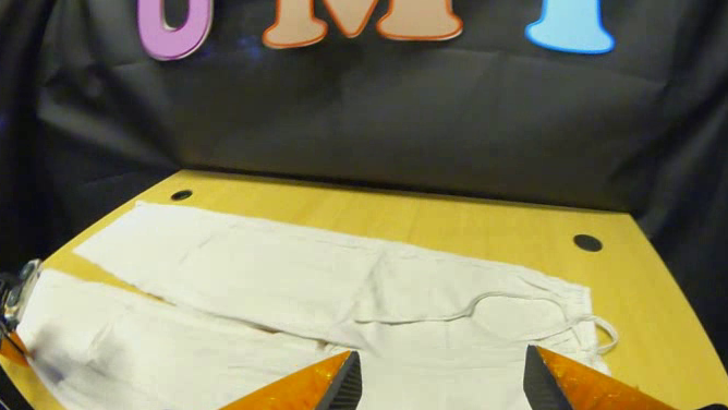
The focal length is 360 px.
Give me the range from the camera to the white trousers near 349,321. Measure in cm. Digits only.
35.8
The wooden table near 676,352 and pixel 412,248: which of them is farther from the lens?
pixel 412,248
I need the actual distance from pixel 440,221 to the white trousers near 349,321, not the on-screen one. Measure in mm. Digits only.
284
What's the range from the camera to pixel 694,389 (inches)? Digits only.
7.5
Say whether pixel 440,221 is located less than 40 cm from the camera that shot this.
nope
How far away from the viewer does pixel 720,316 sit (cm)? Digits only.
40.8
